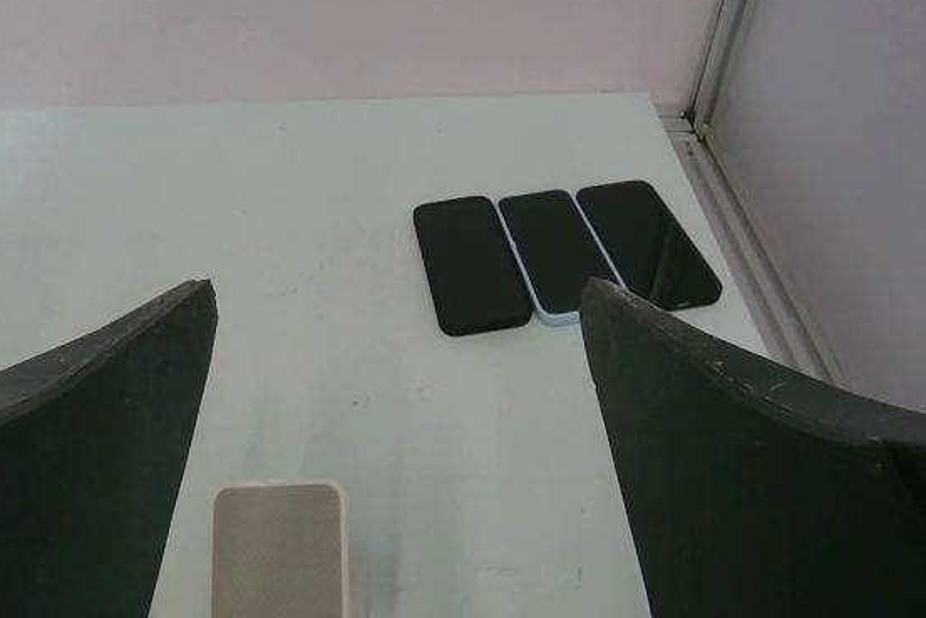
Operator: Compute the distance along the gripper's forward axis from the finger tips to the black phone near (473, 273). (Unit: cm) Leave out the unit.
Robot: 22.8
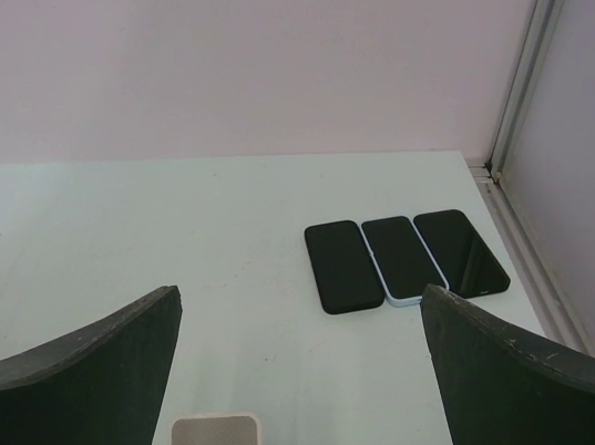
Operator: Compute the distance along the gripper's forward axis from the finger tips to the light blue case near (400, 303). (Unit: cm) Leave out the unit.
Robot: 18.6
